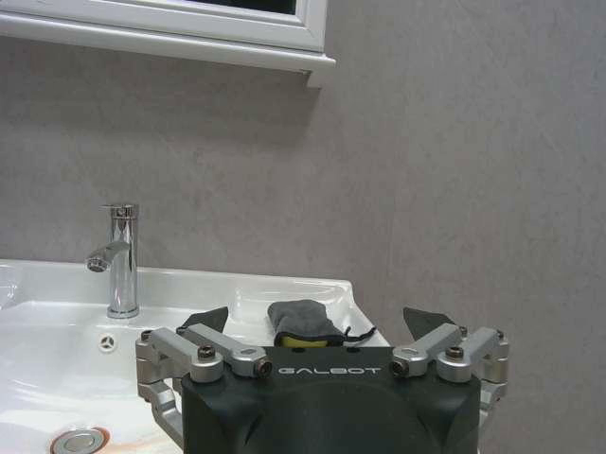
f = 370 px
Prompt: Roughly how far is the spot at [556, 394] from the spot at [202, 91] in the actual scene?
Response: ~98.5 centimeters.

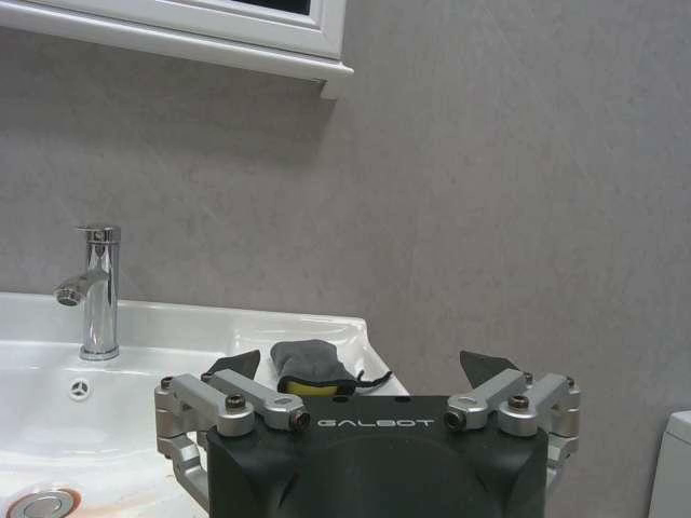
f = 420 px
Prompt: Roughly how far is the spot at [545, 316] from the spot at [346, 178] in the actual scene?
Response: ~47.5 centimeters.

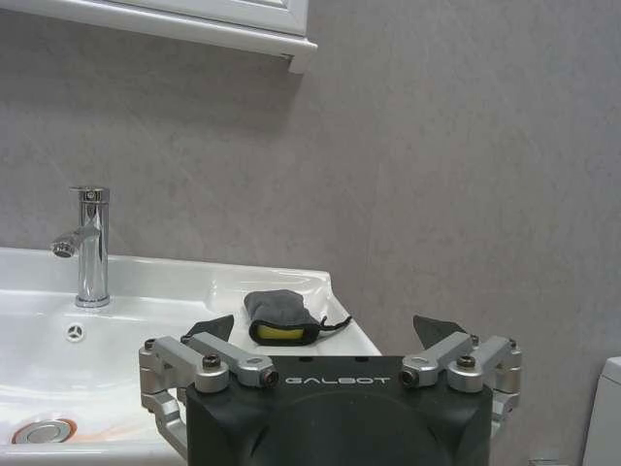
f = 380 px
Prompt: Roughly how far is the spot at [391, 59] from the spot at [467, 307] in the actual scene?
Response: ~53.5 centimeters.

